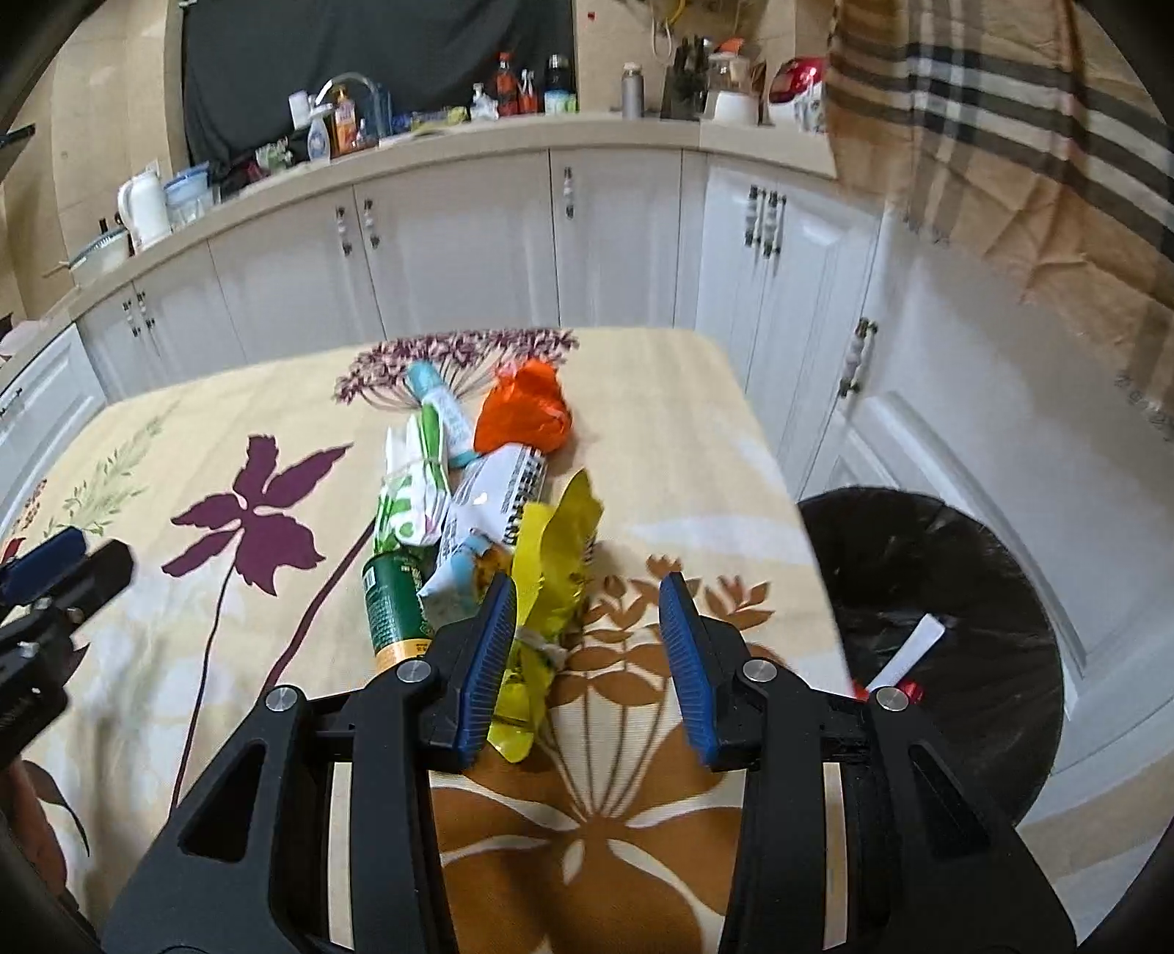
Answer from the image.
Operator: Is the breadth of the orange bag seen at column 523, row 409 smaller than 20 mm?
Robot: No.
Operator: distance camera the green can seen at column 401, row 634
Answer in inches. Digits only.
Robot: 4.9
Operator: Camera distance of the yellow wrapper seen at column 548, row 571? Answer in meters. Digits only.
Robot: 0.139
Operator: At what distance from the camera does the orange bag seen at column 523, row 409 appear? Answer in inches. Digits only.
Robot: 7.5
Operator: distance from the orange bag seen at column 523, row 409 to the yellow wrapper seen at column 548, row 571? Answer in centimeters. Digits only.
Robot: 7.8
